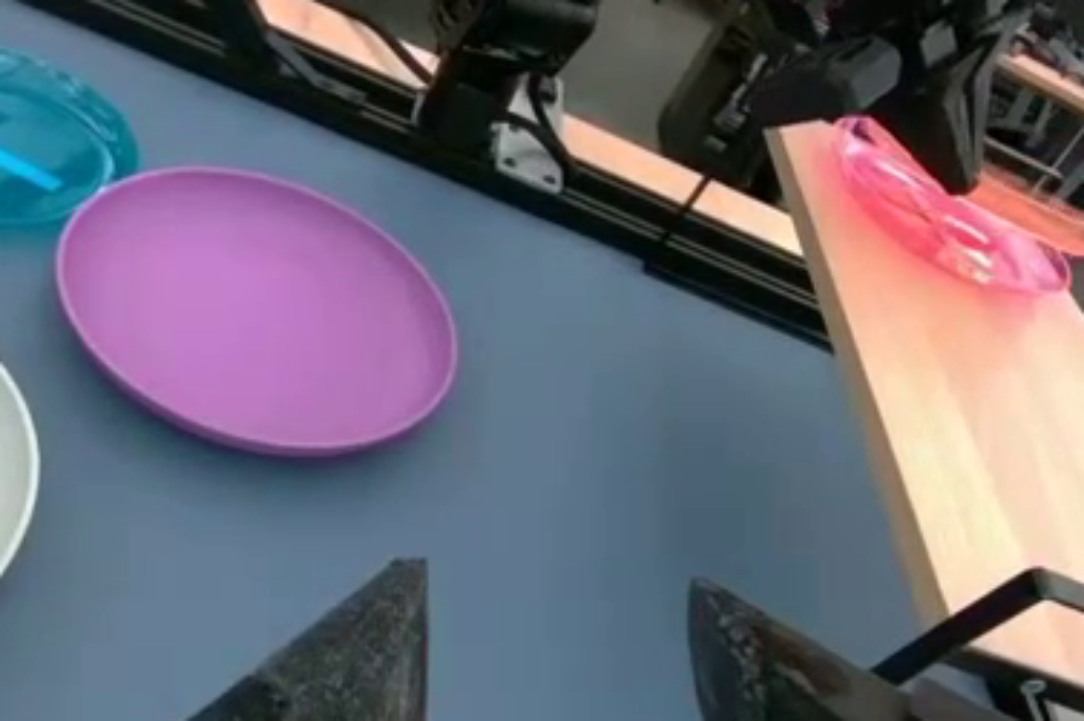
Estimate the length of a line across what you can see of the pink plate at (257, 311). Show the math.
Physical size ≈ 19.1 cm
Opposite edges: (58, 246), (454, 378)
Apparent size = √((454 − 58)² + (378 − 246)²) = 417 px
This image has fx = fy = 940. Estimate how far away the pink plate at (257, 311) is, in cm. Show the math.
Depth = focal length × physical size / apparent size = 940 × 19.1 / 417 = 43.1 cm
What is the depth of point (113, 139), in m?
0.51
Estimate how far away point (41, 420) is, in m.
0.38
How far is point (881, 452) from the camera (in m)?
0.35
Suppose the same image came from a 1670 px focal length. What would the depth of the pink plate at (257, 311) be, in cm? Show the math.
Depth = focal length × physical size / apparent size = 1670 × 19.1 / 417 = 76.5 cm
